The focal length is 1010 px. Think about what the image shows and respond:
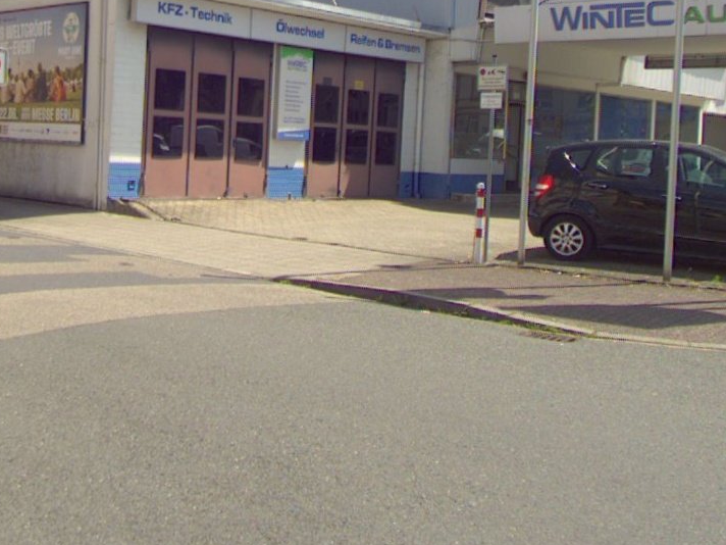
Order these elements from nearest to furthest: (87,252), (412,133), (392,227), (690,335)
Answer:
(690,335) < (87,252) < (392,227) < (412,133)

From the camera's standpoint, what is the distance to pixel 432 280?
11.6 m

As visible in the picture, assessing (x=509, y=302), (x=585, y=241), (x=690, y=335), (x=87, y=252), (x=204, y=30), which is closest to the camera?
(x=690, y=335)

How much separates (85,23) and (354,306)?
10876mm

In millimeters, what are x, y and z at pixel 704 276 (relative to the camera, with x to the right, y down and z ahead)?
(3881, -12, 12934)

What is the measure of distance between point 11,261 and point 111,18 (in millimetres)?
8084

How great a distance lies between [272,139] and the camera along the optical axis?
21223mm

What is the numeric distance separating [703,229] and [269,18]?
10.1 metres

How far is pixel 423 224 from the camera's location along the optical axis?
17.9m

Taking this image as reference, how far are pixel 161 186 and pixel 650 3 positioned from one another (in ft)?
34.5

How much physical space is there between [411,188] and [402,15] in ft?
13.7

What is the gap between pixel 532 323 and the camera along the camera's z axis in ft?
33.2

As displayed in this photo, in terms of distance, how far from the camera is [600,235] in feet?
46.2

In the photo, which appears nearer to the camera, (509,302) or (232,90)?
(509,302)

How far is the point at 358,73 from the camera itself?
908 inches

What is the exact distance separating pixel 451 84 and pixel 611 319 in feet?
50.1

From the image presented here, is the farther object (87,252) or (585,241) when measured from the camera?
(585,241)

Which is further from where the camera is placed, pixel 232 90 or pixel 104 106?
pixel 232 90

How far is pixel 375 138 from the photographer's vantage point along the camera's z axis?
2382cm

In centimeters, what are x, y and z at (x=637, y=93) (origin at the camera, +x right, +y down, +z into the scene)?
(808, -524, 3217)

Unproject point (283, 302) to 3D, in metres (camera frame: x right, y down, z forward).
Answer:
(-0.75, 0.27, 9.64)

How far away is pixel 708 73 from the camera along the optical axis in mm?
34193

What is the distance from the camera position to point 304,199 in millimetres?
21025
